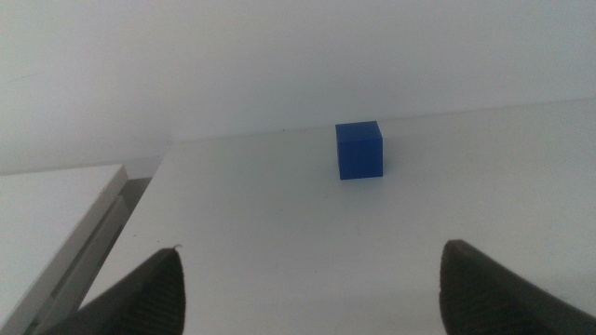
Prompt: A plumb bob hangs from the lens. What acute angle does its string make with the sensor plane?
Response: 30 degrees

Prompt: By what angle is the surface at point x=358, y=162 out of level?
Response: 83 degrees

